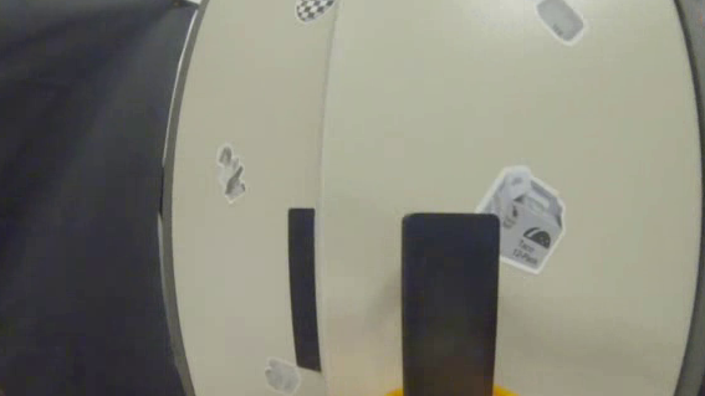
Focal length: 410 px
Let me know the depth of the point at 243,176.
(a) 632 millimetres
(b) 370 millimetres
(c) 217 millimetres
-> b
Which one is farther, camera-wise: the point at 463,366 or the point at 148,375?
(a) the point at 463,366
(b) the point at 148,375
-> b
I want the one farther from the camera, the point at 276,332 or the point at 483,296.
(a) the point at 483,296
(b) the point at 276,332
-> b
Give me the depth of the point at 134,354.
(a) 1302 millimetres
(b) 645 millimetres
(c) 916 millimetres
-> c
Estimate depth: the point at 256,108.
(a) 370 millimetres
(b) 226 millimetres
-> a
